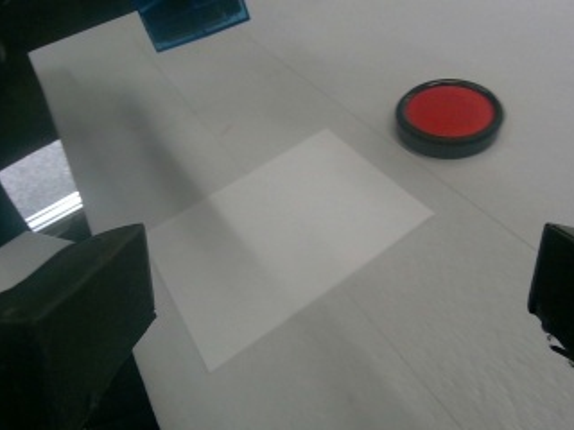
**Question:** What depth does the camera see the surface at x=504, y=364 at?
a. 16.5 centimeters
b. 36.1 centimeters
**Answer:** a.

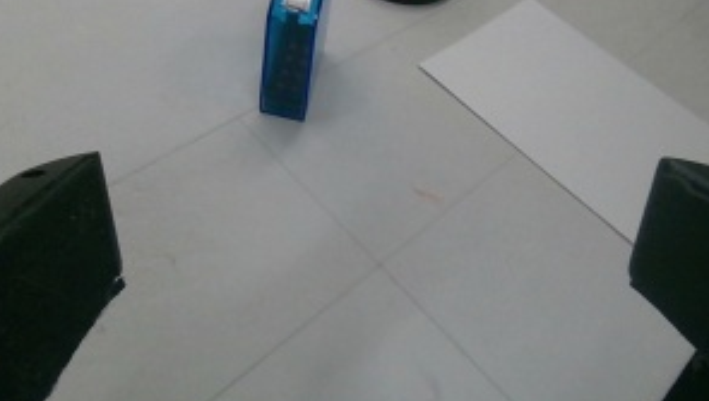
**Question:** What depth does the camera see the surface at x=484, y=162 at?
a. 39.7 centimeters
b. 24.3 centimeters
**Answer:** b.

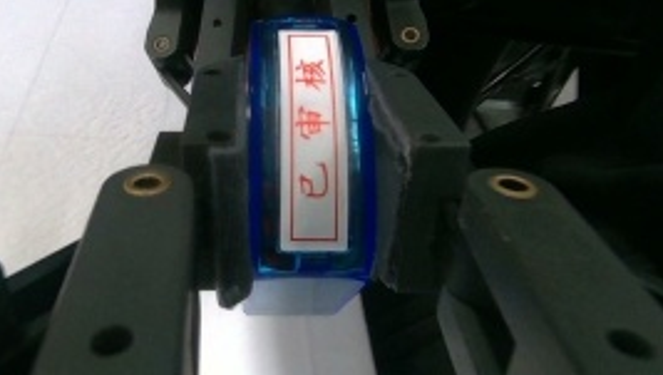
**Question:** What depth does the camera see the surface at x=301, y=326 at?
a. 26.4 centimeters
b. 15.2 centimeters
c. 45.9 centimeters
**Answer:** a.

